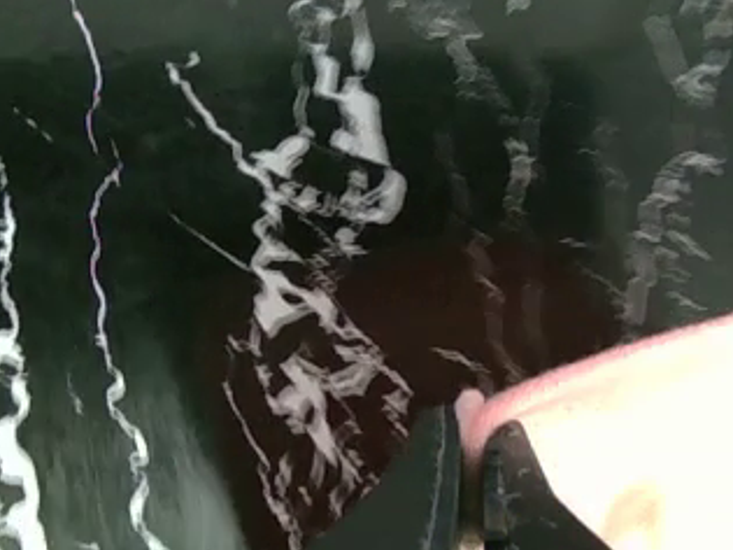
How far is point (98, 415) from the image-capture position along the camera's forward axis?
12.40 inches

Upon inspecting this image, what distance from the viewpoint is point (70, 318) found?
31.1cm

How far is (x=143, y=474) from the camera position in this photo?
0.32 m

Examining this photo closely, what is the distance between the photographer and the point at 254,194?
12.84 inches

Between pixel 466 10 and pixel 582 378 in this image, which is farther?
pixel 466 10

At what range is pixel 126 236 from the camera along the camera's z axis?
12.41 inches

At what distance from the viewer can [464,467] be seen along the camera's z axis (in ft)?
0.37

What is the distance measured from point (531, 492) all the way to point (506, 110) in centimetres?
26.7

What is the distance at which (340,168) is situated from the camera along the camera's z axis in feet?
1.10

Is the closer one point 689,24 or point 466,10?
point 466,10

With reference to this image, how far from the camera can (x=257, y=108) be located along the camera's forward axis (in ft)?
1.07

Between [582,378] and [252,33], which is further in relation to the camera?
[252,33]

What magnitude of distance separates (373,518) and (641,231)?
0.985 ft

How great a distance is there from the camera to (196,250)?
1.055 ft

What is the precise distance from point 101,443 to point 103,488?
1.5 cm

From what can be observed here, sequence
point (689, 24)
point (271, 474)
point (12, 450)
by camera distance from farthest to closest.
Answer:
point (689, 24), point (271, 474), point (12, 450)

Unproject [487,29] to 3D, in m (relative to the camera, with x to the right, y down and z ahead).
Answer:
(0.047, -0.093, 0.347)

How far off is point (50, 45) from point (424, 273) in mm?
147

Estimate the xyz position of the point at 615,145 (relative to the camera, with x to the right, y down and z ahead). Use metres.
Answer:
(0.102, -0.053, 0.364)

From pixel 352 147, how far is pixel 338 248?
37 millimetres

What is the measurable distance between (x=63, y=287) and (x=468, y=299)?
0.14 metres

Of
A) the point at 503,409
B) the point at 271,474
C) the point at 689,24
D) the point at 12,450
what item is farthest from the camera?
the point at 689,24

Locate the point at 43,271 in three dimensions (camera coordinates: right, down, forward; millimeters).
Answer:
(-103, -1, 309)
